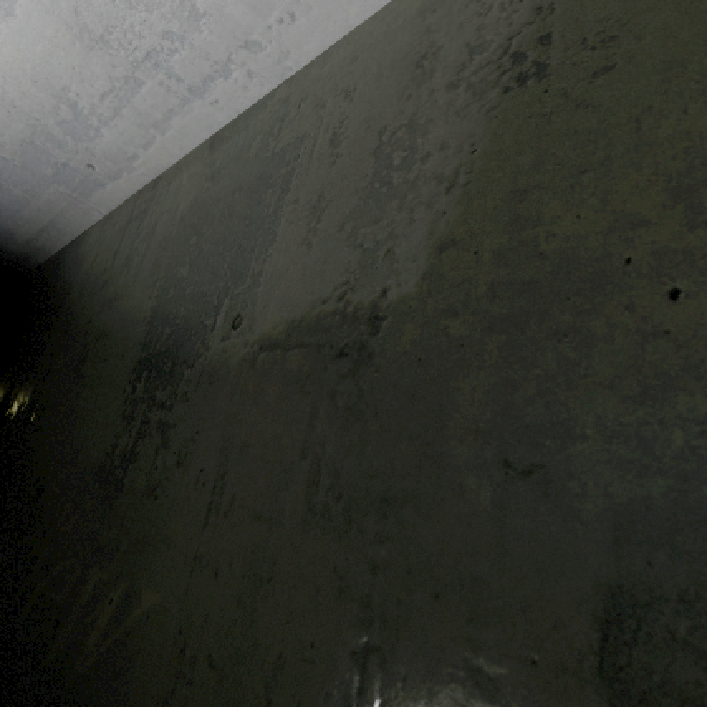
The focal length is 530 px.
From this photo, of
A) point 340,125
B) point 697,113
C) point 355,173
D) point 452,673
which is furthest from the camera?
point 340,125

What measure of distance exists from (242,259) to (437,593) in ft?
3.26

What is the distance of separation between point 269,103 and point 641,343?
147cm

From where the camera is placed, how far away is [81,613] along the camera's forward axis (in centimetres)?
128

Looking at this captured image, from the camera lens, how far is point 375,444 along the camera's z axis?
883mm

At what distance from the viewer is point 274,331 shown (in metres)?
1.19

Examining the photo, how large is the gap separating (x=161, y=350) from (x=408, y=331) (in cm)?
92

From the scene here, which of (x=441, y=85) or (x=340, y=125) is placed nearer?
(x=441, y=85)

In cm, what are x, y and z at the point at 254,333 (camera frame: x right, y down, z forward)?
(-24, -5, 124)

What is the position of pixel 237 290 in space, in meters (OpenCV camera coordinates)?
(-0.31, -0.17, 1.38)

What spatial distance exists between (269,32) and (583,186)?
1.22 m

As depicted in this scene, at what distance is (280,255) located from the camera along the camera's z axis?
1.30 m

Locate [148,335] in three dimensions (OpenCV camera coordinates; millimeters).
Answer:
(-675, -62, 1657)

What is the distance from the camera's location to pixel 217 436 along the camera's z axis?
3.88 feet

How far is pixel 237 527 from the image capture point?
1.02m

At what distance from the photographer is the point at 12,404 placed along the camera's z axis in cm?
244

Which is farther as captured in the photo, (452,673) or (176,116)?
(176,116)

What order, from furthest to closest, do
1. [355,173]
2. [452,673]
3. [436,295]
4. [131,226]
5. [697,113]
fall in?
[131,226], [355,173], [436,295], [697,113], [452,673]

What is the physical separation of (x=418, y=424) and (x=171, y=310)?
3.45 feet

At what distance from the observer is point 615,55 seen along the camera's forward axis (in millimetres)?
862

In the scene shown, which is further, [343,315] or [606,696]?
[343,315]

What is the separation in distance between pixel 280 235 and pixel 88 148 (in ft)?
4.69

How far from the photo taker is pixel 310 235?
124 centimetres
